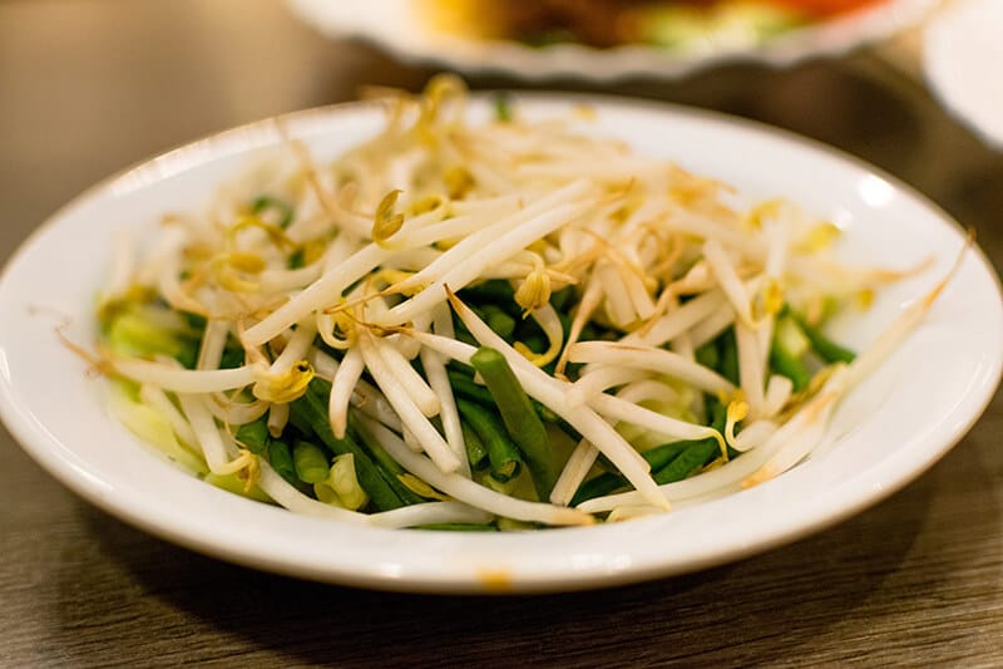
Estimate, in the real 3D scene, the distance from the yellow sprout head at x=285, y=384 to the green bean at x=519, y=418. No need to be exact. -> Approximately 5 cm
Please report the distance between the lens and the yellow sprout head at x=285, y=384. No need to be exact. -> Approximately 28 cm
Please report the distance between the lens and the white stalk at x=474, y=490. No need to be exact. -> Approximately 28 cm
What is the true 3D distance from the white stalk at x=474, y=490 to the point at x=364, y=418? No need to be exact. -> Approximately 3 cm
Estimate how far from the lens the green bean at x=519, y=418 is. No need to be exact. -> Approximately 28 cm
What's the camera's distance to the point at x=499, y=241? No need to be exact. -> Approximately 30 cm
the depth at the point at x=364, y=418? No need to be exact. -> Approximately 30 cm
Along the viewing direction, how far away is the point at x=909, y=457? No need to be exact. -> Approximately 26 cm
